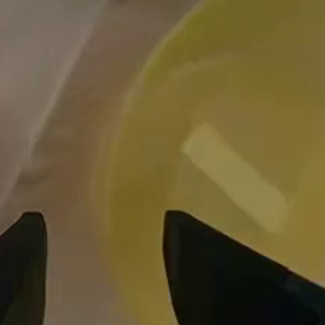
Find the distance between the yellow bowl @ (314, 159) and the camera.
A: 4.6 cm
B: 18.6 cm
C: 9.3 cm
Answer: B: 18.6 cm
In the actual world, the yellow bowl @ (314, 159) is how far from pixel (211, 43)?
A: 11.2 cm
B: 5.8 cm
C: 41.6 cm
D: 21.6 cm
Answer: B: 5.8 cm
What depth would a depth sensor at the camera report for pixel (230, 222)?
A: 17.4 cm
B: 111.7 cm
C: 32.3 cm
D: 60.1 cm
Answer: A: 17.4 cm
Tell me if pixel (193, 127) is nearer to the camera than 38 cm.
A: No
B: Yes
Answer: B: Yes
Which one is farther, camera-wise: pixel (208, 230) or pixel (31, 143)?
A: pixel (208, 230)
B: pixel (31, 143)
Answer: B: pixel (31, 143)
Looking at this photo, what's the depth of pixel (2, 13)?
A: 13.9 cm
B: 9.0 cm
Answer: A: 13.9 cm
